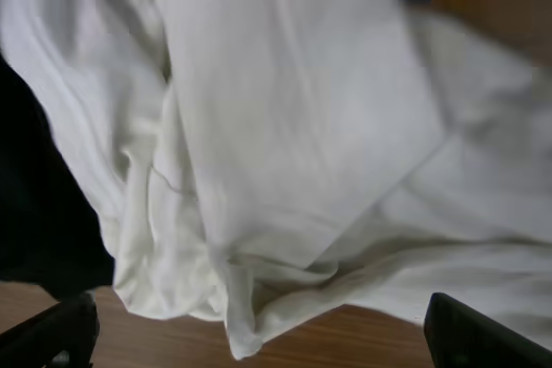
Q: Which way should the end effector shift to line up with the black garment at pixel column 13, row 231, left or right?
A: Should be left.
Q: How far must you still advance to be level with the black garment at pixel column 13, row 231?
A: 6.0 centimetres more.
